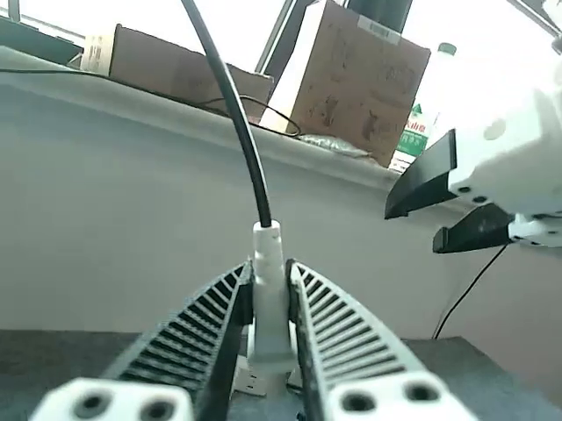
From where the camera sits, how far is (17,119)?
0.35 m

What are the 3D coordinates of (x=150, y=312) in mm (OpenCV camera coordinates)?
(-152, 118, 461)

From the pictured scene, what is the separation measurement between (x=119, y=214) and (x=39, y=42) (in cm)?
17.2

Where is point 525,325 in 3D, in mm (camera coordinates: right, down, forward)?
(520, 244, 846)

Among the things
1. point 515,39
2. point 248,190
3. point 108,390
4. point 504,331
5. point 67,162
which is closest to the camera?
point 108,390

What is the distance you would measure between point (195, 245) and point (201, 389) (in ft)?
1.29

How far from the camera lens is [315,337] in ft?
0.30

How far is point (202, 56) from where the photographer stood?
404 millimetres

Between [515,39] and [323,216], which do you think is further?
[515,39]

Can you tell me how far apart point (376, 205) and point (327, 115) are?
14.7 centimetres

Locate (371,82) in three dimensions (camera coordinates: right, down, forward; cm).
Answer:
(12.8, -18.4, 56.8)

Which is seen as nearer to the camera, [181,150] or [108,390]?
[108,390]

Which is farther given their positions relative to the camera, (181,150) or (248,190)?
(248,190)

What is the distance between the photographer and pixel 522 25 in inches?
43.67

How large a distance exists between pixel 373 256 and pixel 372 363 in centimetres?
53.6

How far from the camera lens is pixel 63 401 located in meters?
0.07

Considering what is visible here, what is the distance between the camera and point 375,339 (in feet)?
0.29

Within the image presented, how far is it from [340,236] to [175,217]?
9.28 inches

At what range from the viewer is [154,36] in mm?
367

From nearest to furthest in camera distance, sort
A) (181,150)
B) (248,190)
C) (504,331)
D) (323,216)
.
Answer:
1. (181,150)
2. (248,190)
3. (323,216)
4. (504,331)

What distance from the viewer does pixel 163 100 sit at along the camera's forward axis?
14.86 inches

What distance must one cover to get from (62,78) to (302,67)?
295 millimetres

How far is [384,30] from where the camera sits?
1.819ft
